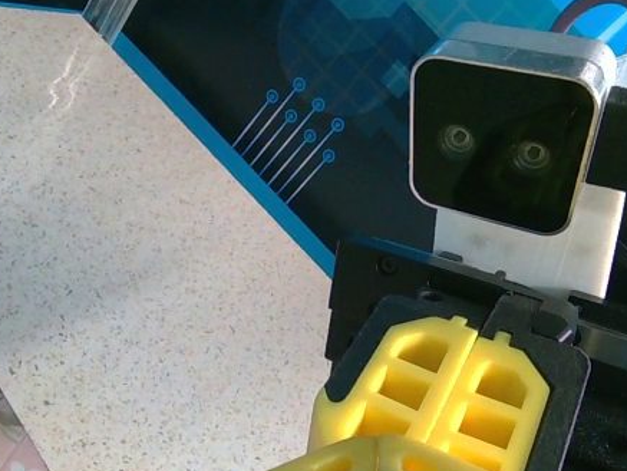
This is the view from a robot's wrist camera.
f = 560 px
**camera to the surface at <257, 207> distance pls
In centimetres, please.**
The distance between the lens and the surface at <257, 207> is 73.4 cm.

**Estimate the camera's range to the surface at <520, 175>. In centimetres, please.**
The distance from the camera to the surface at <520, 175> is 13.2 cm.

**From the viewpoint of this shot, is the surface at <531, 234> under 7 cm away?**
No.

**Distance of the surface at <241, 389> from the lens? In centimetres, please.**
The surface at <241, 389> has a depth from the camera of 51.0 cm.

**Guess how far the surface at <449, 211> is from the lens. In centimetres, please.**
The estimated depth of the surface at <449, 211> from the camera is 16.4 cm.

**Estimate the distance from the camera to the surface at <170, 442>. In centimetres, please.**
The camera is separated from the surface at <170, 442> by 43.1 cm.

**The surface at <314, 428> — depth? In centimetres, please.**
The distance between the lens and the surface at <314, 428> is 11.4 cm.

